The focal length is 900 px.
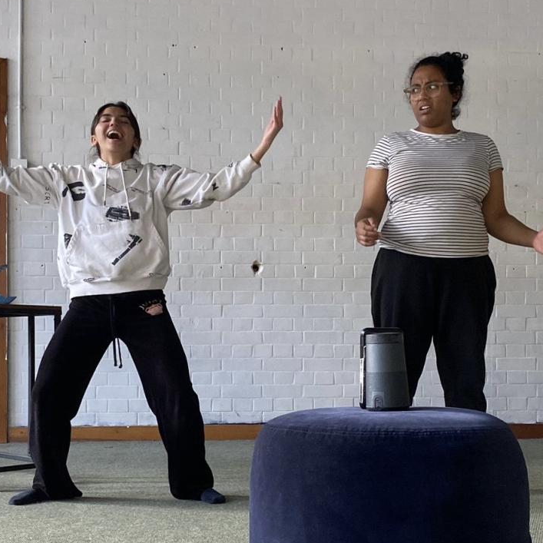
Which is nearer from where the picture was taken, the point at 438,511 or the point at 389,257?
the point at 438,511

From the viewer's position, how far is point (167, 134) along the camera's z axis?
18.3 feet

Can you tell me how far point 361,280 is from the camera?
5.65m

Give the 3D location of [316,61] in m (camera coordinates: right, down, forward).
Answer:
(0.28, -1.32, 5.69)

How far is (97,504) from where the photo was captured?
3248mm

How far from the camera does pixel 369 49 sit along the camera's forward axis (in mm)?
5730

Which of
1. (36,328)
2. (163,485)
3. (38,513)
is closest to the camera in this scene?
(38,513)

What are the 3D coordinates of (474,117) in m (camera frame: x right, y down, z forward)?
(1.30, -0.99, 5.79)

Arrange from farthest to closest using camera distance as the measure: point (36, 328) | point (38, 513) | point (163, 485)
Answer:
point (36, 328) → point (163, 485) → point (38, 513)

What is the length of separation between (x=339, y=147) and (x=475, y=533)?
430 cm

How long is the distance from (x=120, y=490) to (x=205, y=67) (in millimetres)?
2967

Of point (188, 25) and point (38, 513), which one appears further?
point (188, 25)

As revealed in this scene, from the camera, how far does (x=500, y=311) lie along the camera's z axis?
5.70 m

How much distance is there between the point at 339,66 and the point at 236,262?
141cm

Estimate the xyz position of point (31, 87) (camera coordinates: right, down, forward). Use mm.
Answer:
(-1479, -1134, 5505)

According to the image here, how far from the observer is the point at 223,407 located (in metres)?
5.52

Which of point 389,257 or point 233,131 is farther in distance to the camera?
point 233,131

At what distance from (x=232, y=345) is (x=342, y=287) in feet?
2.55

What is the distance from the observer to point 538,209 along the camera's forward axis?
5.78 metres

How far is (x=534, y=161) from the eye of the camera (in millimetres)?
5785

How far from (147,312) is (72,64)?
109 inches

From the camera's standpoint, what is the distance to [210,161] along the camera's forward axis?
5.60 meters

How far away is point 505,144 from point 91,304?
11.2 ft
